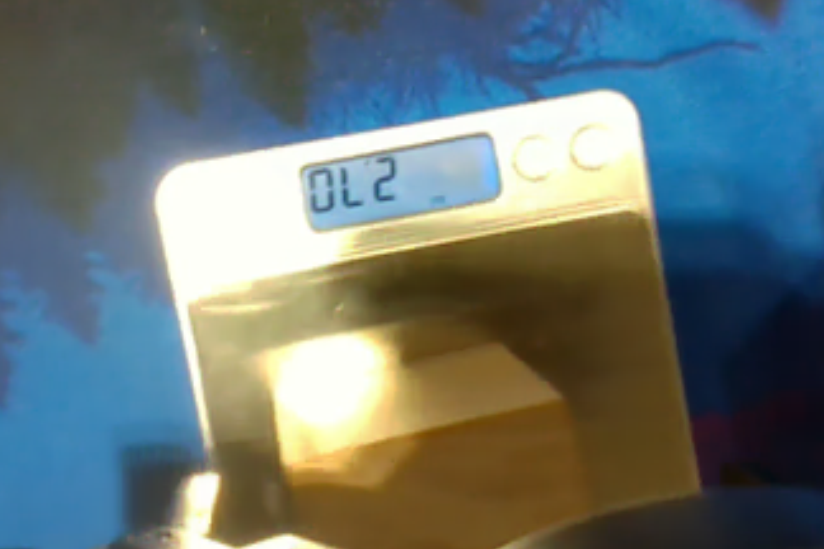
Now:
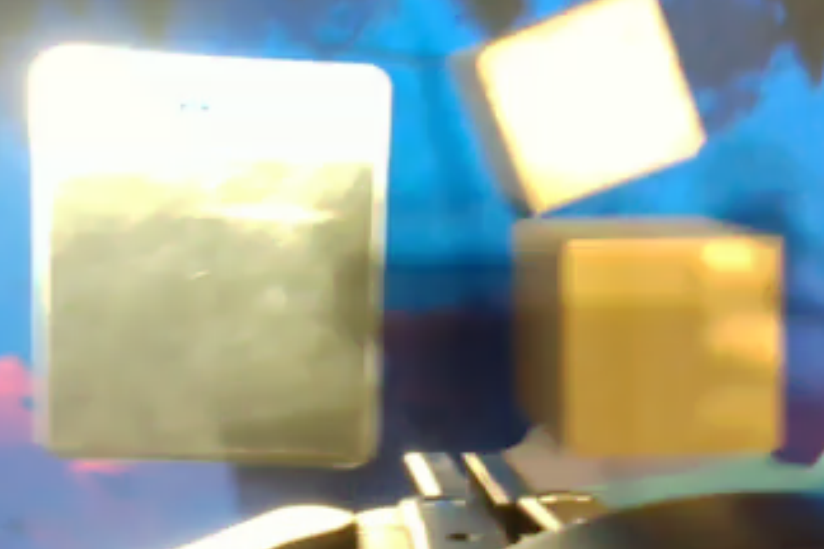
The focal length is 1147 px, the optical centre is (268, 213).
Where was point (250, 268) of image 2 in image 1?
hidden
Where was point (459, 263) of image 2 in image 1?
[772, 329]
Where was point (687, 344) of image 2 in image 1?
out of view
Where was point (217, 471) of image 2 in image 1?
out of view
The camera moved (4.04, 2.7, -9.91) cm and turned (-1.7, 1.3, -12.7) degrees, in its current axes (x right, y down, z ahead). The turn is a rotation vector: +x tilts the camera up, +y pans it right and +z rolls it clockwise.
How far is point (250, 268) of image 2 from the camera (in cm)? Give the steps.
Same point in image 1: hidden, so can't triangulate
Estimated depth ≈ 35.3 cm
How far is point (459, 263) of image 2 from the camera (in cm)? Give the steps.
Same point in image 1: (772, 329)
Lens distortion: small
With the camera's turn undone = (772, 329) rotated by (1.7, -1.3, 12.7) degrees = (706, 398)
Shift in x = 706 - 459 = 247 px
Pixels from centre = 706 - 268 = 438 px
Depth = (focal length · move right - pixels from centre · move ahead) / shift = (1147 · 4.04 - 438 · (-9.91)) / 247 = (4633.88 - (-4340.58)) / 247 = 8974.46 / 247 = 36.3 cm
